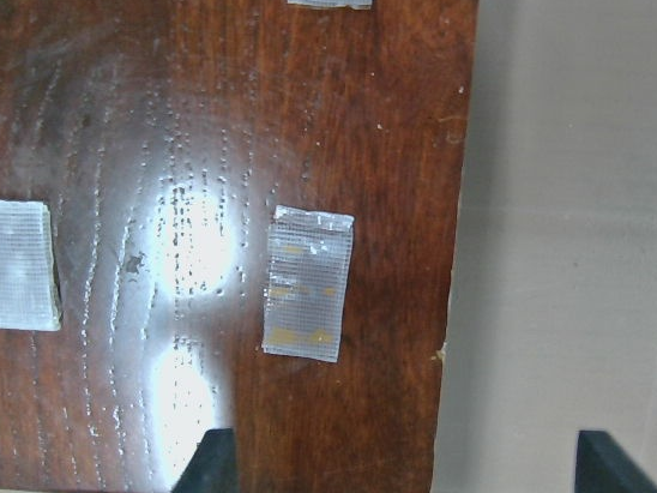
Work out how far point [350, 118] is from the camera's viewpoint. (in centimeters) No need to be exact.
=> Point [350, 118] sits about 21 centimeters away.
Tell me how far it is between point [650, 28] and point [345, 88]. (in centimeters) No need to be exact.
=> It comes to 30 centimeters.
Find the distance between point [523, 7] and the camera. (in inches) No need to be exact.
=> 15 inches.
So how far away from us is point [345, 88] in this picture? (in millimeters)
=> 209 millimeters from the camera.
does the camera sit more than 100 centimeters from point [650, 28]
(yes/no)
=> no
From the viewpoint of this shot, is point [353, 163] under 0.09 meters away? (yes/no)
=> no
